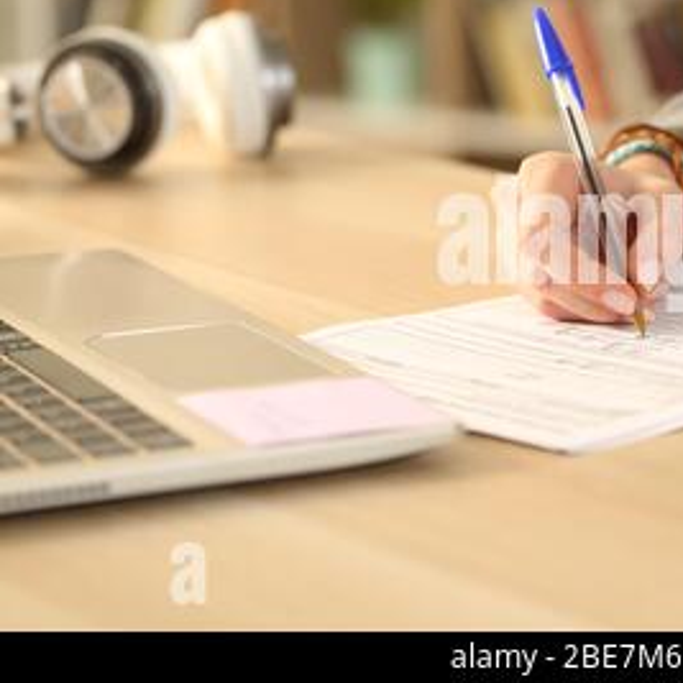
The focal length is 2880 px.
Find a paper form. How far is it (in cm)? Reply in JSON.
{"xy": [615, 361], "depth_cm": 111.1}
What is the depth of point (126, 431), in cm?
97.5
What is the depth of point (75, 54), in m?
1.478
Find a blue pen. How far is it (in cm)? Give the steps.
Position in the image: (581, 141)
Endpoints: (538, 8), (643, 333)
Size in the image = √((643 - 538)² + (333 - 8)²) = 342 px
Real size ≈ 14.3 cm
Distance from the camera = focal length · real size / size in the image = 2880 · 14.3 / 342 = 120.4 cm
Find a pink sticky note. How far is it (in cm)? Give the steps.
Position in the image: (308, 410)
Endpoints: (180, 402), (436, 413)
Size in the image = √((436 - 180)² + (413 - 402)²) = 256 px
Real size ≈ 8.9 cm
Distance from the camera = focal length · real size / size in the image = 2880 · 8.9 / 256 = 100.1 cm
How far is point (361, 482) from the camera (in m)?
0.987
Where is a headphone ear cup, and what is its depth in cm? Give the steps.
Position in the image: (234, 85)
Endpoints: (221, 16), (249, 154)
Size in the image = √((249 - 221)² + (154 - 16)²) = 141 px
Real size ≈ 7.4 cm
Distance from the camera = focal length · real size / size in the image = 2880 · 7.4 / 141 = 151.1 cm
